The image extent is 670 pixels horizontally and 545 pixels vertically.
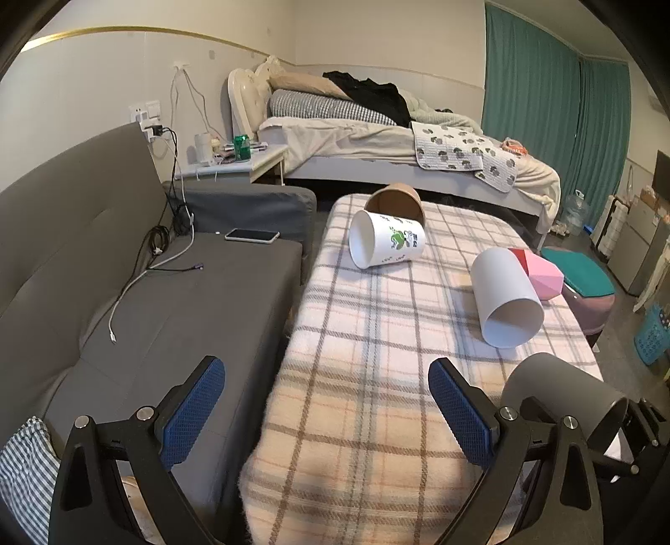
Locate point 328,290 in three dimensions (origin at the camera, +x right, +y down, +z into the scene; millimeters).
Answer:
(4, 4, 289)

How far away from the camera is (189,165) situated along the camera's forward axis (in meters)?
0.98

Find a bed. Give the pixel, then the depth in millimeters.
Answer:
(377,138), 1225 millimeters

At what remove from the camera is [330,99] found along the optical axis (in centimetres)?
130.7

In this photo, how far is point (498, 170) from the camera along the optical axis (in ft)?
3.72

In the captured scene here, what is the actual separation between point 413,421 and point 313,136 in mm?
1446

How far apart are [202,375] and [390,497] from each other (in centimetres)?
14.7

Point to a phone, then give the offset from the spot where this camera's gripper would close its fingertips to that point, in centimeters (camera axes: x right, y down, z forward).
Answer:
[251,236], offset (-22.5, -19.1, 63.4)

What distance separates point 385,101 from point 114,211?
154.1cm

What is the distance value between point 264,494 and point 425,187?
150.7cm

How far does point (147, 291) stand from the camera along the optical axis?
574 millimetres

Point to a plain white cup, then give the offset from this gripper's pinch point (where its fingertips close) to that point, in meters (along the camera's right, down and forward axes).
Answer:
(503, 294), offset (0.166, -0.028, 0.068)

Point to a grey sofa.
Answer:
(168, 294)

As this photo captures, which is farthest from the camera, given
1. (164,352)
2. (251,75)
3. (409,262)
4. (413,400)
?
(251,75)

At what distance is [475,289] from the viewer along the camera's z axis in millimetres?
255

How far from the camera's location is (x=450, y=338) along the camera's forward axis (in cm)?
23.7

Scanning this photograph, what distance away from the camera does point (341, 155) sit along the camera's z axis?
4.236ft

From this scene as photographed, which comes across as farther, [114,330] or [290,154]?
[290,154]

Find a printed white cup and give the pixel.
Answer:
(387, 245)

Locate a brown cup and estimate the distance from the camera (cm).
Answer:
[396, 201], 33.9 cm

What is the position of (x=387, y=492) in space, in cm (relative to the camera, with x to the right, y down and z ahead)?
(4.3, 14.0, 13.1)

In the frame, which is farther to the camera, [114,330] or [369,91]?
[369,91]

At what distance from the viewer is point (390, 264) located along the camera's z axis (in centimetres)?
33.0
